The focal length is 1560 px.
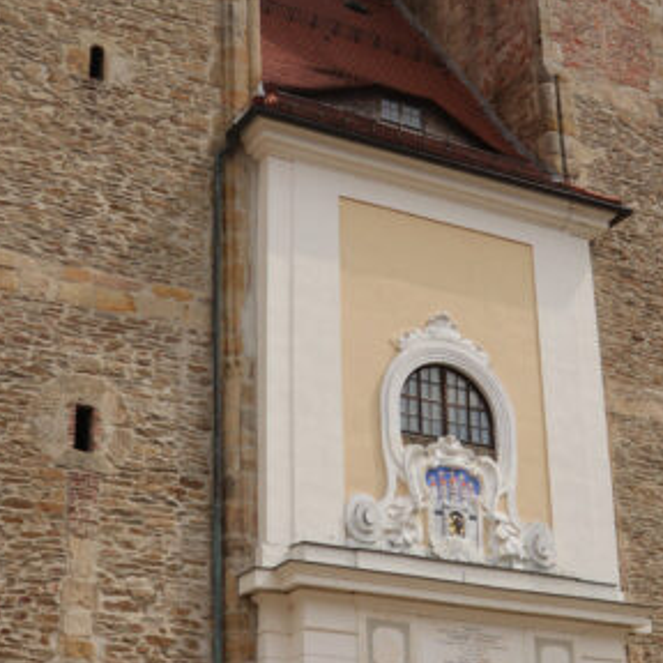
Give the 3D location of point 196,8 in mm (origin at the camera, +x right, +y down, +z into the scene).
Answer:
(-1528, -3672, 17660)

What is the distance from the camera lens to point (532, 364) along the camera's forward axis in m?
17.6

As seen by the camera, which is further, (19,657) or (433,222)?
(433,222)

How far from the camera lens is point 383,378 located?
16.4 m

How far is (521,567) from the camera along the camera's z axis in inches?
637

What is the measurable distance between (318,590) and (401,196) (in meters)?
4.89

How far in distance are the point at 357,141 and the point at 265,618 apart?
5.34 meters

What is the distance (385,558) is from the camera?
15.1 m

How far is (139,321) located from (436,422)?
3362 millimetres

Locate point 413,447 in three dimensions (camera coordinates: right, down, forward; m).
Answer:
(0.85, 1.21, 16.14)

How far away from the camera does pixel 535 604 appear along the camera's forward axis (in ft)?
51.4

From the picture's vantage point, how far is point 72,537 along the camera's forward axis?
1446 centimetres

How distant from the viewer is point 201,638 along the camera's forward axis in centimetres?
1469

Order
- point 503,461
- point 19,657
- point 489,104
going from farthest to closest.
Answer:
1. point 489,104
2. point 503,461
3. point 19,657

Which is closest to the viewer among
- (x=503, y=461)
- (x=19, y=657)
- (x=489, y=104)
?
(x=19, y=657)

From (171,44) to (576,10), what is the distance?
6468 millimetres

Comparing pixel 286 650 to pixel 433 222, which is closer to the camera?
pixel 286 650

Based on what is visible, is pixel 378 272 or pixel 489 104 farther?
pixel 489 104

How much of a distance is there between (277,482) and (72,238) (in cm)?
319

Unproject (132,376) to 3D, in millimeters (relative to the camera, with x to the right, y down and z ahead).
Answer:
(-1968, 443, 15442)

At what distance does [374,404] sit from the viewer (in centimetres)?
1624

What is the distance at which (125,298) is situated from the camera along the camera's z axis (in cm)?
1570

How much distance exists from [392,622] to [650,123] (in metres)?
8.90
